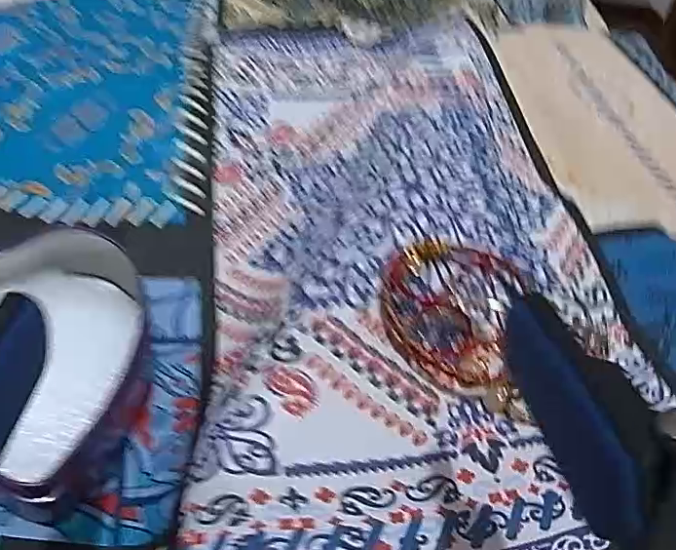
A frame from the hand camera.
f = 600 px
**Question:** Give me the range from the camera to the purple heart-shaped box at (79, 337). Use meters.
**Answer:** Roughly 0.184 meters.

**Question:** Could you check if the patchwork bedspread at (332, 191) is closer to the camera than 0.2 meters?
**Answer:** No.

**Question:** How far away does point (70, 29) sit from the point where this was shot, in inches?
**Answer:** Approximately 13.1 inches.

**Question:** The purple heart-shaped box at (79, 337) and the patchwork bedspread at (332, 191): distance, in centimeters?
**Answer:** Around 12.8 centimeters.

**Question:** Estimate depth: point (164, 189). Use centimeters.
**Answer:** About 26.3 centimeters.

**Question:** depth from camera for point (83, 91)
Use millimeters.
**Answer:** I'd estimate 283 millimeters.

